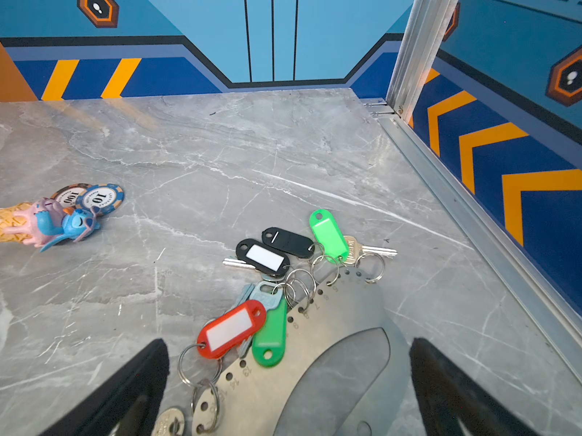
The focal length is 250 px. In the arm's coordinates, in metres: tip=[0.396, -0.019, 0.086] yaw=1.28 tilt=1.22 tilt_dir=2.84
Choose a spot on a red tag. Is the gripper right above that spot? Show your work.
Red tag: pixel (229, 329)
Where the gripper would land: (282, 389)
Gap right in the image ≈ -0.037 m
Gap up in the image ≈ 0.033 m
Image right, in the arm's axes = (cos(yaw), sin(yaw)) = (cos(1.28), sin(1.28)) = (0.287, 0.958)
Image up, in the arm's axes = (-sin(yaw), cos(yaw)) = (-0.958, 0.287)
Move = gap right * image right + gap up * image up = -0.037 * (0.287, 0.958) + 0.033 * (-0.958, 0.287) = (-0.042, -0.026) m
Goal = tip + move = (0.396, -0.019) + (-0.042, -0.026) = (0.354, -0.045) m
Length of the move = sqrt((-0.042)^2 + (-0.026)^2) = 0.049 m
Lined up (within 0.02 m)? 0.049 >= 0.02, so no
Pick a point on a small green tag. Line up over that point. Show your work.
Small green tag: pixel (271, 336)
Where the gripper would land: (282, 389)
Gap right in the image ≈ -0.008 m
Gap up in the image ≈ 0.027 m
Image right, in the arm's axes = (cos(yaw), sin(yaw)) = (cos(1.28), sin(1.28)) = (0.287, 0.958)
Image up, in the arm's axes = (-sin(yaw), cos(yaw)) = (-0.958, 0.287)
Move = gap right * image right + gap up * image up = -0.008 * (0.287, 0.958) + 0.027 * (-0.958, 0.287) = (-0.028, 0.000) m
Goal = tip + move = (0.396, -0.019) + (-0.028, 0.000) = (0.368, -0.019) m
Length of the move = sqrt((-0.028)^2 + 0.000^2) = 0.028 m
Lined up before the move (within 0.02 m)? 0.028 >= 0.02, so no
